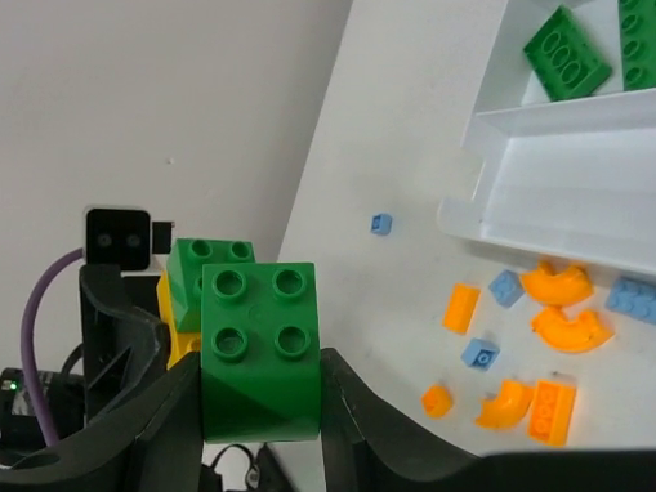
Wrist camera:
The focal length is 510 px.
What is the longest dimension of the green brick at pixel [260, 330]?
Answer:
approximately 1.9 inches
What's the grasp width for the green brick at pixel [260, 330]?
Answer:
approximately 1.2 inches
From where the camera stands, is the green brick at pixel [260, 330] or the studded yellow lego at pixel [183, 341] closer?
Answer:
the green brick
